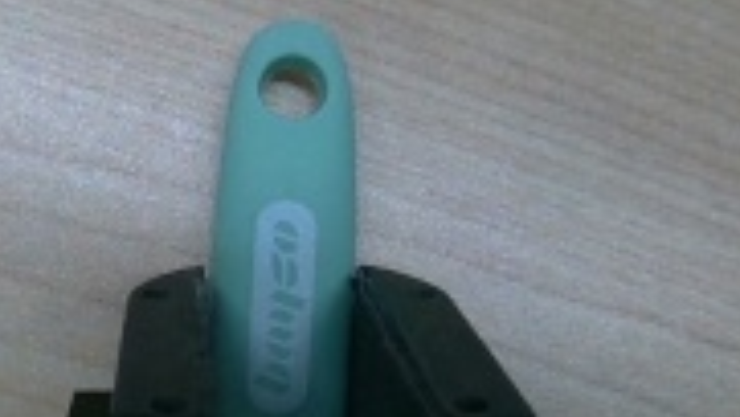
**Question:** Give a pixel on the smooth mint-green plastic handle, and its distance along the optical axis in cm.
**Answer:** (284, 267), 8.9 cm

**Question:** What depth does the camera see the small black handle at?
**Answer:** I can't see the small black handle here.

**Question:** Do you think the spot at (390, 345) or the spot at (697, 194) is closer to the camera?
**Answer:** It's the spot at (390, 345).

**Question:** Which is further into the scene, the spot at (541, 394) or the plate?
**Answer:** The camera can't see the plate from here.

